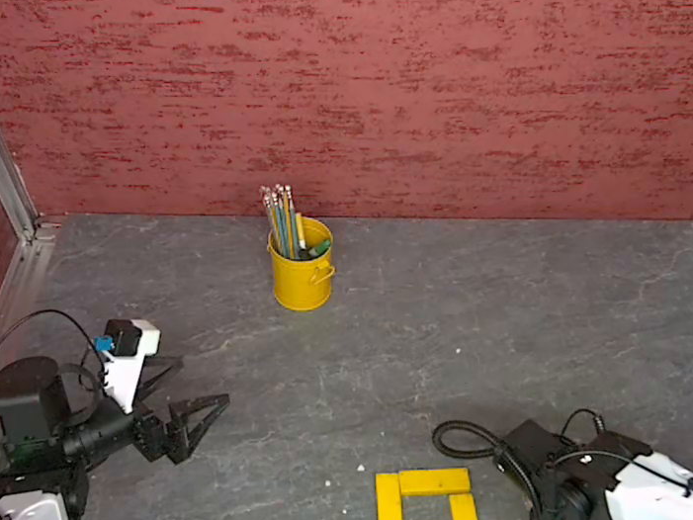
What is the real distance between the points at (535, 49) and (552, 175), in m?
0.252
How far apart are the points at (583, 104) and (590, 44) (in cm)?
10.1
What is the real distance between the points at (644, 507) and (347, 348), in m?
0.554
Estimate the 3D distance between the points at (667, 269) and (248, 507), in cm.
77.5
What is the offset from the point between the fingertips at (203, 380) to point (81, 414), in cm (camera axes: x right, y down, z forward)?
-10.8, 2.4, -9.1
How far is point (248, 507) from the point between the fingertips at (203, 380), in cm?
19.9
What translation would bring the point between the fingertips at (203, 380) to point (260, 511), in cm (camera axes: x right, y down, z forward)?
5.7, 17.9, 8.7
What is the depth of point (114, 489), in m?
0.924
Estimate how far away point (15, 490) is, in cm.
62.7
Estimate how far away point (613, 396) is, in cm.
102.0
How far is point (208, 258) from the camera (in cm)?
119.0
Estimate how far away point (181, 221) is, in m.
1.234
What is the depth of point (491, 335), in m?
1.095
